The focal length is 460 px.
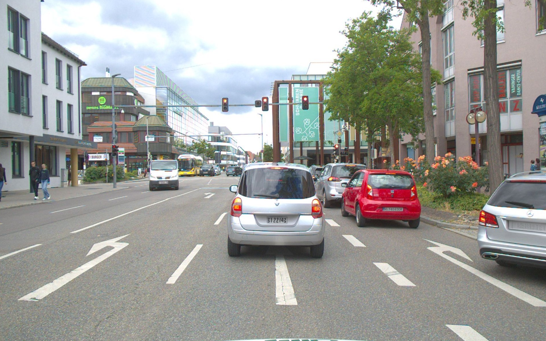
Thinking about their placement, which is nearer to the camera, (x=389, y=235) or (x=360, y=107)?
(x=389, y=235)

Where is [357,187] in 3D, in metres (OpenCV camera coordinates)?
(2.35, 0.45, 12.92)

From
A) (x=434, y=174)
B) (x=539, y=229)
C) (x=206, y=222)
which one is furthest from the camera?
(x=434, y=174)

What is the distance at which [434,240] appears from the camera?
9917 mm

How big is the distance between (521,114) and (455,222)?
19.1 m

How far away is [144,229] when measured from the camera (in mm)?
10885

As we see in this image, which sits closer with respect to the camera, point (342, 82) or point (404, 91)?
point (404, 91)

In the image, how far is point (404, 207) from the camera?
11732mm

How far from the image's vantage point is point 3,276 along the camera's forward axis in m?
6.38

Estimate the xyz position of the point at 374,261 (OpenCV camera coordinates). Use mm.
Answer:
(1700, 1445, 7718)

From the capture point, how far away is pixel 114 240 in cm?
921

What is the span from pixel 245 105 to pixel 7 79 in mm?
16123

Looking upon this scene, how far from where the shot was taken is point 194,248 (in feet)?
28.1

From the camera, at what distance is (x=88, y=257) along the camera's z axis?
7.63 metres

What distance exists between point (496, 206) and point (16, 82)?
26.7 metres

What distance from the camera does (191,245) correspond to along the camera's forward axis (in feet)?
28.9

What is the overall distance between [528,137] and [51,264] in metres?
27.8

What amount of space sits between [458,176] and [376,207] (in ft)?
16.6

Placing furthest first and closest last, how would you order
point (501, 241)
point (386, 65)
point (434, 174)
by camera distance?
point (386, 65), point (434, 174), point (501, 241)

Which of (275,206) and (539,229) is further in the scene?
(275,206)

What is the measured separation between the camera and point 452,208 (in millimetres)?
14833

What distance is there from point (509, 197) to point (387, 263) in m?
2.07

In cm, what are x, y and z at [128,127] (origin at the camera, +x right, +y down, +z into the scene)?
(-2298, -654, 7352)
